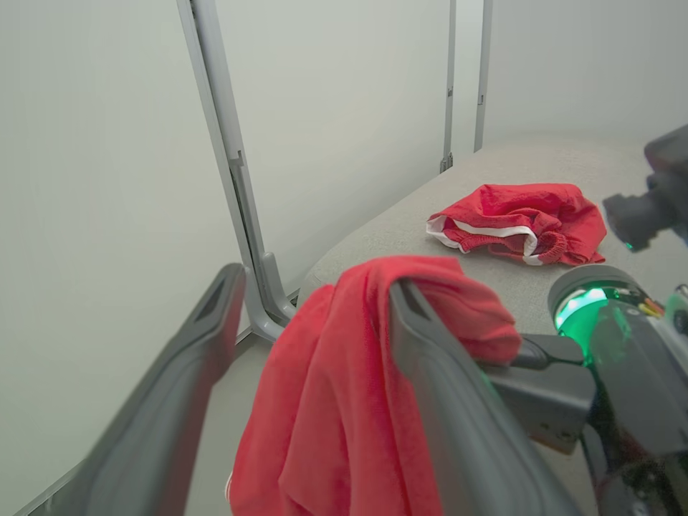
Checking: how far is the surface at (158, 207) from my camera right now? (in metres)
0.618 metres

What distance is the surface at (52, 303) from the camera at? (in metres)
0.511 metres

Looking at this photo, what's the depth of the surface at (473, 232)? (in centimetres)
50.7 centimetres

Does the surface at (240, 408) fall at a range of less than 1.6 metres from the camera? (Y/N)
Y

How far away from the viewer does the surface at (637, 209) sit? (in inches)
3.9 inches

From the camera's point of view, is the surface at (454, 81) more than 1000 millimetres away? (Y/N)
Y

